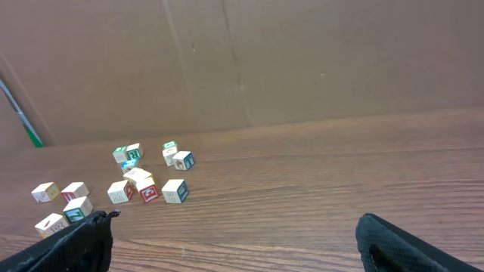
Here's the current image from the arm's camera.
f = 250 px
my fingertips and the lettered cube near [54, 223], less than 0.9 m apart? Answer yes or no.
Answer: Yes
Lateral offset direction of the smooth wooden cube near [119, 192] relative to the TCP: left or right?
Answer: Left, judging by the image.
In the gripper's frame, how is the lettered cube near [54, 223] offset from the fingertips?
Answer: The fingertips will meet the lettered cube near [54, 223] after a gripper-frame move of 303 mm to the left, 224 mm down and 227 mm forward.
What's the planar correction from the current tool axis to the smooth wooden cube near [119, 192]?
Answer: It's 223 mm to the left and 212 mm down in the gripper's frame.
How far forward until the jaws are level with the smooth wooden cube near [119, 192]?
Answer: Something like 292 mm.
